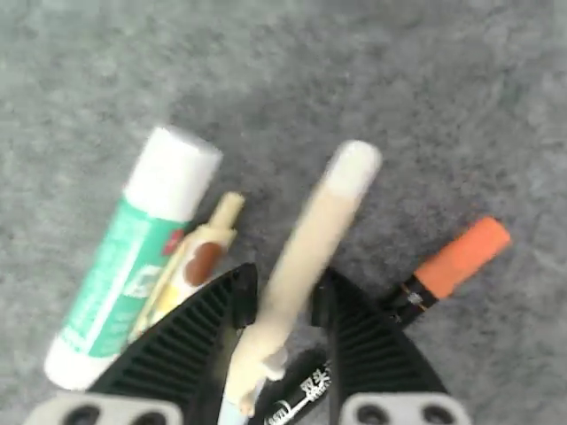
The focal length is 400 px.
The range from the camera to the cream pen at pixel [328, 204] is 111 millimetres.
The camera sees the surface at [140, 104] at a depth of 119 millimetres.
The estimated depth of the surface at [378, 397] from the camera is 76 millimetres.
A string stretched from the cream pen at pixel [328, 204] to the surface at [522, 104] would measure 58 millimetres.
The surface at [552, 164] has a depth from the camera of 108 millimetres.
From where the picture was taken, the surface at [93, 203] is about 126 millimetres away.
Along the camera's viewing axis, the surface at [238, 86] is 115 millimetres out.
